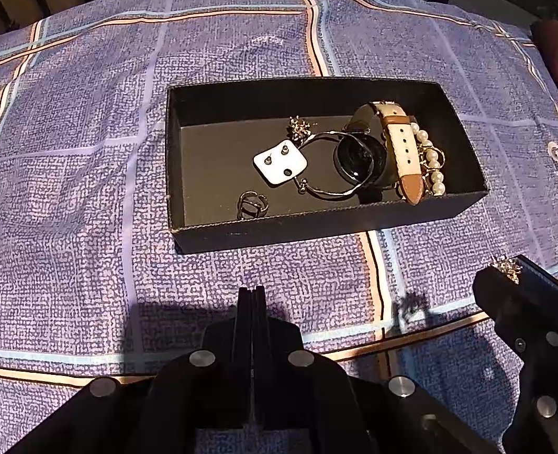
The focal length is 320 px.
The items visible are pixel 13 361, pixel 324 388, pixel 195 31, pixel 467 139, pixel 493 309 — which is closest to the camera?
pixel 324 388

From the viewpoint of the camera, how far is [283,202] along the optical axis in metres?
0.20

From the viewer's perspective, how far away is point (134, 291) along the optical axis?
170mm

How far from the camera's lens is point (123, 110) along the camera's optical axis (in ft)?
0.70

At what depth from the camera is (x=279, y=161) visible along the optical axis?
0.687 feet

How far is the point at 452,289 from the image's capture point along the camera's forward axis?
0.20 metres

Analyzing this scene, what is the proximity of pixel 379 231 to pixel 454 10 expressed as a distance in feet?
1.21

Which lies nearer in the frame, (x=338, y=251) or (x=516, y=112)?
(x=338, y=251)

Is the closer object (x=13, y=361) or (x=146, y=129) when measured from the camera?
(x=13, y=361)

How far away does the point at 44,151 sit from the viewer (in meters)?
0.19

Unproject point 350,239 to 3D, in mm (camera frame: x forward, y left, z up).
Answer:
(202, -46, -8)

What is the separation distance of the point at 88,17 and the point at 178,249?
0.939 ft

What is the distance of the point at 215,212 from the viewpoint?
0.20 metres

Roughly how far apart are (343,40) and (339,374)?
28.8 cm

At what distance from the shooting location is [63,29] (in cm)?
24.2

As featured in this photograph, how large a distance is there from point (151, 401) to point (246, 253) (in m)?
0.13

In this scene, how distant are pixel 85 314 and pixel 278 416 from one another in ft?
0.48

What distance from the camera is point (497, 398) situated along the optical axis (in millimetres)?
163

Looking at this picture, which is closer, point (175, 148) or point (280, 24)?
point (175, 148)

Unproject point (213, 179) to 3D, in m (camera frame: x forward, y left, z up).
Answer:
(0.203, 0.042, 0.031)

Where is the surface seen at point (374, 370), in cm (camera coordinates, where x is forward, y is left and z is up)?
(17.2, -5.8, -8.5)

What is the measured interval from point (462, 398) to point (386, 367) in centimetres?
6.4

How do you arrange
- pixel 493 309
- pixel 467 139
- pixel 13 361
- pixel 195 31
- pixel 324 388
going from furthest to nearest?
pixel 195 31 → pixel 467 139 → pixel 13 361 → pixel 493 309 → pixel 324 388
